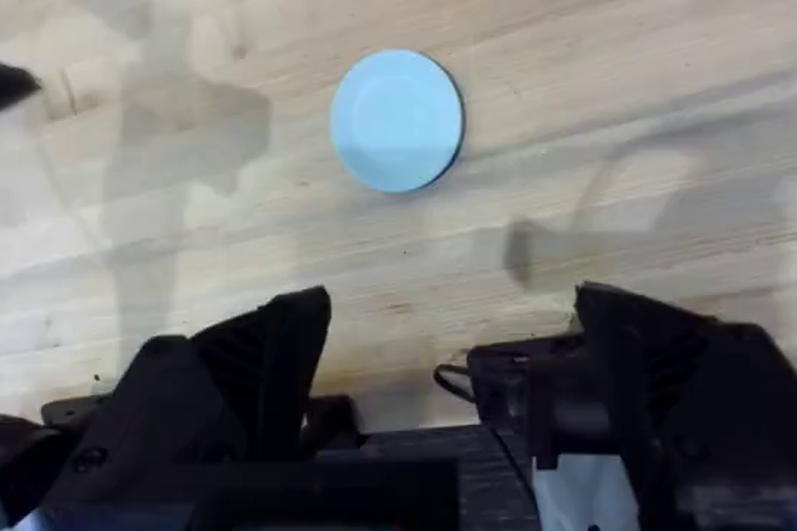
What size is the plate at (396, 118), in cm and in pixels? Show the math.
True size ≈ 11.5 cm
Edges: (397, 49), (397, 192)
Apparent size = 192 - 49 = 143 px
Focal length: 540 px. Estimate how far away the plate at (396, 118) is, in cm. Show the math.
Depth = focal length × true size / apparent size = 540 × 11.5 / 143 = 43.4 cm
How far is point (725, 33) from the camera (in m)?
0.377
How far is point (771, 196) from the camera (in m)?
0.384
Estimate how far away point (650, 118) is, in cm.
39.8
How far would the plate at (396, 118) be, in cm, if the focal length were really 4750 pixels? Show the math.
Depth = focal length × true size / apparent size = 4750 × 11.5 / 143 = 382.0 cm
